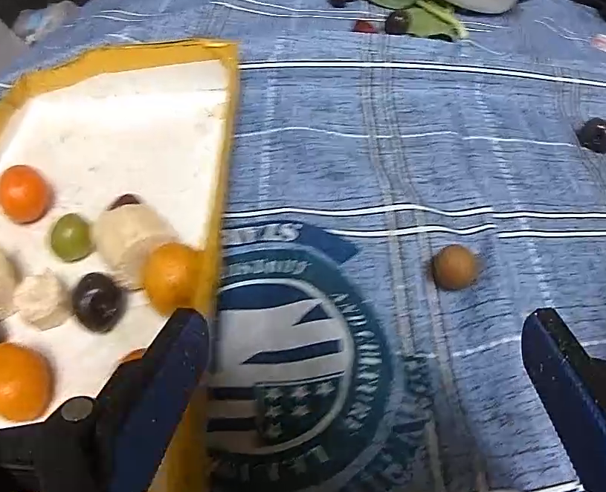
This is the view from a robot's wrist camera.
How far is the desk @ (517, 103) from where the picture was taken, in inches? 12.2 in
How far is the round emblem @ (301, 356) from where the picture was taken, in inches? 7.6 in
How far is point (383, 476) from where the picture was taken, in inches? 6.2 in
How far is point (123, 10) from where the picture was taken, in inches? 16.8 in
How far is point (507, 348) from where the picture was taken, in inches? 7.2 in
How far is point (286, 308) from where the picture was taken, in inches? 8.2 in
